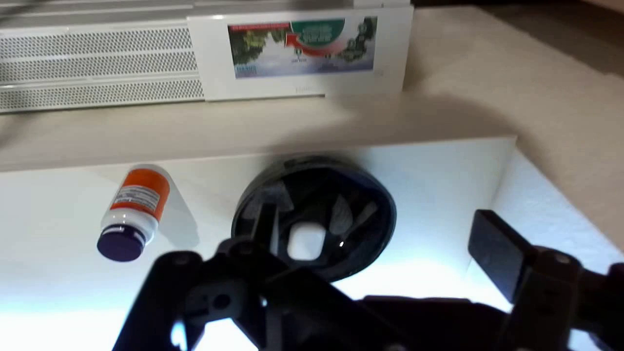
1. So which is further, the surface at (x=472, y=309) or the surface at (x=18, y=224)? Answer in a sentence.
It would be the surface at (x=18, y=224).
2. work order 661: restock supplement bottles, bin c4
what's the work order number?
the work order number is 661.
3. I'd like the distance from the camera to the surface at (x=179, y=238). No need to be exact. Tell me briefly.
Maybe 466mm.
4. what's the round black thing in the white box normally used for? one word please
holding
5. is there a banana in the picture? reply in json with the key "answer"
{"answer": "no"}
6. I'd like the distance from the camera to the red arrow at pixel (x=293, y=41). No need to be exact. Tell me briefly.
About 493mm.
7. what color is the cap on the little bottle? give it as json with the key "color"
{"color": "dark purple"}
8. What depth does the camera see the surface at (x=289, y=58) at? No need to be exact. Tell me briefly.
About 507mm.
